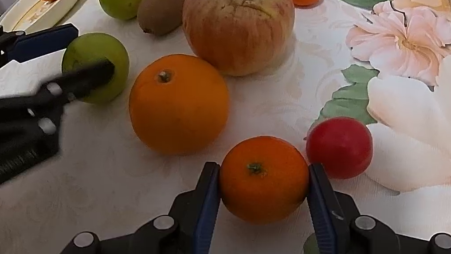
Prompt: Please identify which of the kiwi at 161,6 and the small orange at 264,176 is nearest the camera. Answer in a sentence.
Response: Looking at the kiwi at 161,6 and the small orange at 264,176, what sits nearer the lens is the small orange.

